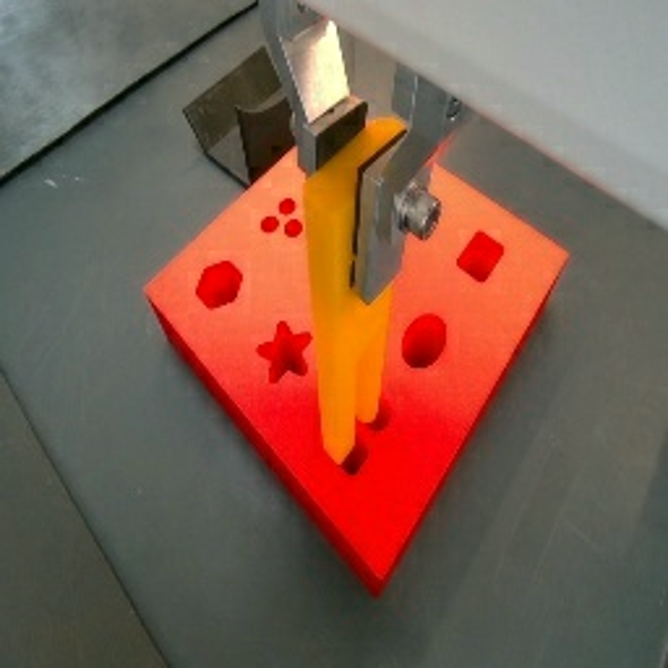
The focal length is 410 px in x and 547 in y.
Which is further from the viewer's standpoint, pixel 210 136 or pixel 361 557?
pixel 210 136

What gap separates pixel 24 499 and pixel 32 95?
0.36 metres

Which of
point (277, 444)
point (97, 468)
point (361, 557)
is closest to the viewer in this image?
point (361, 557)

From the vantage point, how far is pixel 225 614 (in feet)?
0.84

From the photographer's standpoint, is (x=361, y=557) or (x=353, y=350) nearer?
(x=353, y=350)

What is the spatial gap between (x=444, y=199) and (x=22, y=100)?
1.518ft

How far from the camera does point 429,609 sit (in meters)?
0.25

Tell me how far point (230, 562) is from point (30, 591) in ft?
0.36

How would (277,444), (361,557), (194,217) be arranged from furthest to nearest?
(194,217) > (277,444) > (361,557)

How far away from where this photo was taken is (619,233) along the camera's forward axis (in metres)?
0.37

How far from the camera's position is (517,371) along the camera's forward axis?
318 millimetres

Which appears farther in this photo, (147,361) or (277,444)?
(147,361)

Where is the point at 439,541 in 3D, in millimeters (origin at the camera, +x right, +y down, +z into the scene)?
(75, 101, 268)

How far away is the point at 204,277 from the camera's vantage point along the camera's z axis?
12.36 inches

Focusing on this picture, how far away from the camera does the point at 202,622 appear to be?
254mm

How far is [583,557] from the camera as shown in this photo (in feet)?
0.85

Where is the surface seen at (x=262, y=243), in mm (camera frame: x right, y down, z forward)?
(-50, -55, 320)

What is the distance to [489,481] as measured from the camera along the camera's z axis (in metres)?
0.28

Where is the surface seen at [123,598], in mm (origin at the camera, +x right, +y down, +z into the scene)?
(-126, 122, 252)

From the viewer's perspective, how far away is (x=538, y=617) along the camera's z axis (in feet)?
0.81

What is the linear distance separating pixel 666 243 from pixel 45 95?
2.134 ft

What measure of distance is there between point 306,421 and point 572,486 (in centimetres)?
18.7

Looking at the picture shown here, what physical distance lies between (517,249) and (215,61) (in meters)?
0.43
